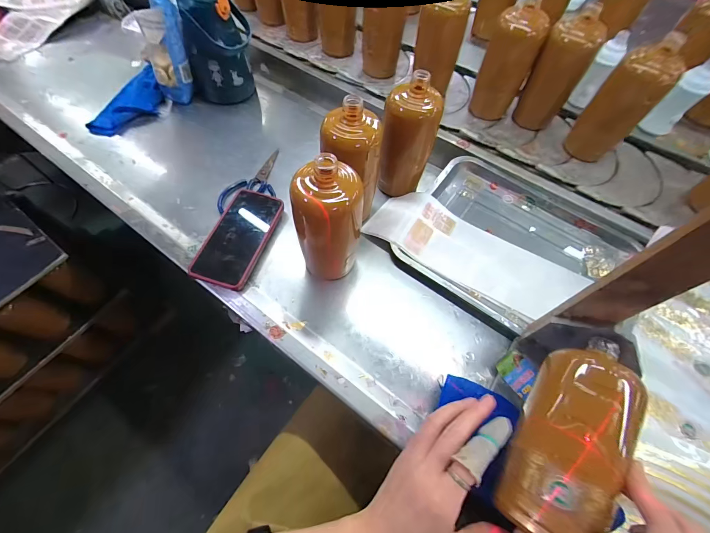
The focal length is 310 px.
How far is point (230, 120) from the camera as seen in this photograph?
2.159 feet

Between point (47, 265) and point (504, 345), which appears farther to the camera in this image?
point (47, 265)

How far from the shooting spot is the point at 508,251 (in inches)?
19.74

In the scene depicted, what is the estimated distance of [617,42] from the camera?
21.39 inches

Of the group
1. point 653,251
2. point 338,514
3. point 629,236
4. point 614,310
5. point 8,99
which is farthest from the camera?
point 8,99

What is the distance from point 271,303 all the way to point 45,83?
0.768 meters

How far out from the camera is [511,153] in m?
0.576

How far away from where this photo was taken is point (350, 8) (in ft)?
2.239

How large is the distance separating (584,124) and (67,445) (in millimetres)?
1463

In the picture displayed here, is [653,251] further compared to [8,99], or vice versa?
[8,99]

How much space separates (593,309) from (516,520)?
20.5 centimetres

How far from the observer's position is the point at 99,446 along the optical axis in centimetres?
89.8

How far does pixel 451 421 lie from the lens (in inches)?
11.47

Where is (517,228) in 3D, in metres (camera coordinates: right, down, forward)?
(0.279, -0.065, 0.536)

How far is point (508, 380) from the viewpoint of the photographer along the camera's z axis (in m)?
0.396

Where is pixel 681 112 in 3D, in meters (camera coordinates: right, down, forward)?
(0.589, -0.277, 0.562)

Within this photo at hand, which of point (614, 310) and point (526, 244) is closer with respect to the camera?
point (614, 310)

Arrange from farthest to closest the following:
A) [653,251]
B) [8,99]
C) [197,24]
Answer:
[8,99] → [197,24] → [653,251]

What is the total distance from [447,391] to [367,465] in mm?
197

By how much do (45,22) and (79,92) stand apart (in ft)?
0.990

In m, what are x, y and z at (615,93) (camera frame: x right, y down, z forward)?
(0.414, -0.274, 0.495)

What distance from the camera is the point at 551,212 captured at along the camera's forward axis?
1.773ft

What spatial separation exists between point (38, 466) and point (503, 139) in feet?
4.625
